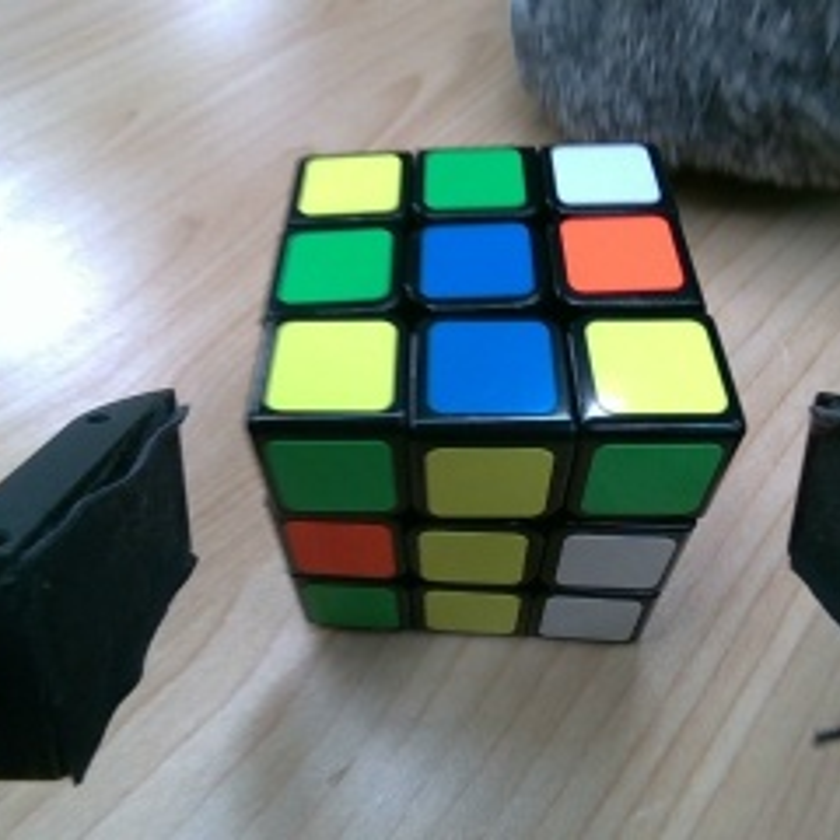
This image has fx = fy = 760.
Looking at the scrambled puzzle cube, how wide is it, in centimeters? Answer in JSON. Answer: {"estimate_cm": 4.8}
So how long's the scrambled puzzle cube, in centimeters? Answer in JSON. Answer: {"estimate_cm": 7.3}
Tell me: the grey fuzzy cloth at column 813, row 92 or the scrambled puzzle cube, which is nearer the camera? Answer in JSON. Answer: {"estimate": "scrambled puzzle cube"}
